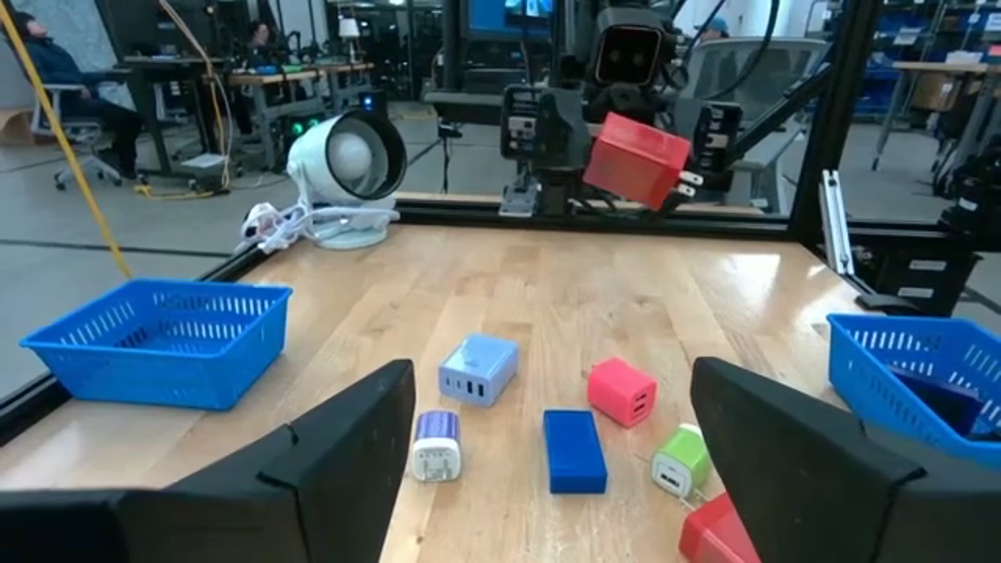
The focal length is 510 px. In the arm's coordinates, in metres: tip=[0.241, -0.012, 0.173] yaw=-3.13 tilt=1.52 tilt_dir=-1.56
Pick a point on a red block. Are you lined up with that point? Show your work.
Red block: at (637, 157)
Going straight down, the gripper lands: below the picture
Gap right in the picture ≈ 0.072 m
Gap up in the picture ≈ 0.226 m
Picture right, in the arm's axes = (cos(yaw), sin(yaw)) = (cos(-3.13), sin(-3.13)) = (-1.000, -0.012)
Picture up, in the arm's axes = (-sin(yaw), cos(yaw)) = (0.012, -1.000)
Move = gap right × picture right + gap up × picture up = 0.072 × (-1.000, -0.012) + 0.226 × (0.012, -1.000) = (-0.069, -0.227) m
Goal = tip + move = (0.241, -0.012) + (-0.069, -0.227) = (0.172, -0.239) m
Distance to move = √((-0.069)² + (-0.227)²) = 0.237 m
Lined up (within 0.02 m)? 0.237 ≥ 0.02, so no
